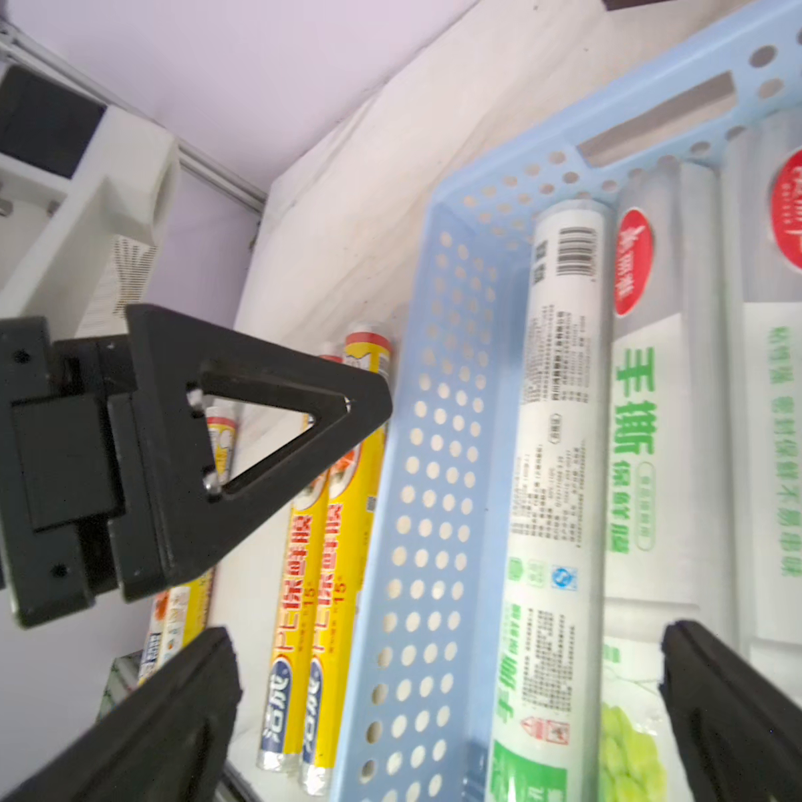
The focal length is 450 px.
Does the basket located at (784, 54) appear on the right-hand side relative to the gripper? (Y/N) Y
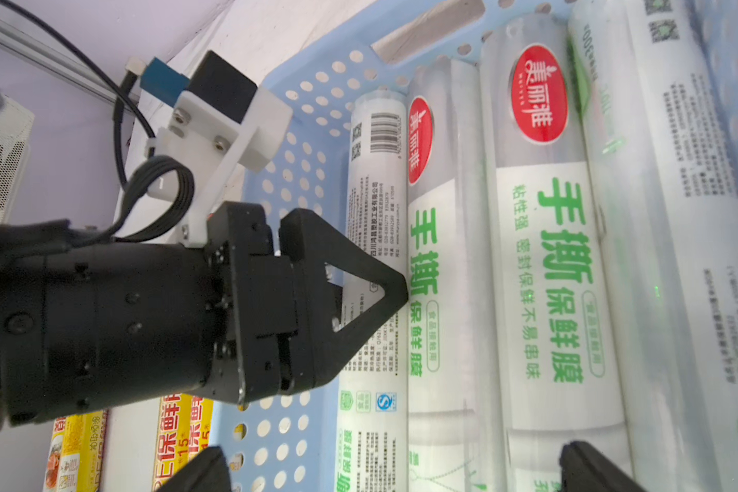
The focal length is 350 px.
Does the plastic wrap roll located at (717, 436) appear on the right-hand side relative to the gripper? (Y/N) Y
